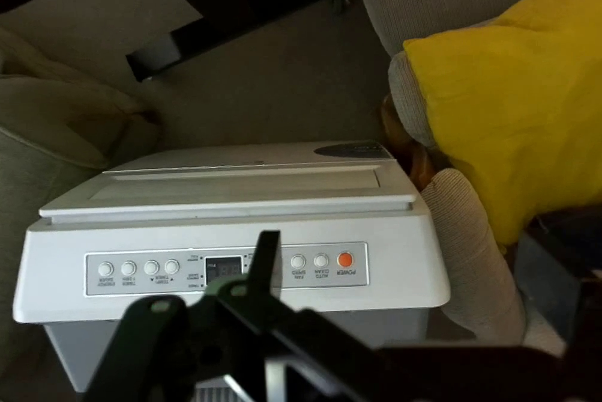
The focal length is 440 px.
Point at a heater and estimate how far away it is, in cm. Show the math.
Location: (220, 233)
Opposite edges: (16, 287), (434, 226)
Size in pixels = sqrt((434 - 16)^2 + (287 - 226)^2) = 422 px
Actual size: about 46.9 cm
Depth = focal length * actual size / size in pixels = 440 * 46.9 / 422 = 48.9 cm
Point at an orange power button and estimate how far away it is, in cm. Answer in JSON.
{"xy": [344, 261], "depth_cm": 47.9}
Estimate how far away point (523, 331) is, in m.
0.799
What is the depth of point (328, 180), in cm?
56.9
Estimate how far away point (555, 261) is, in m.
0.136
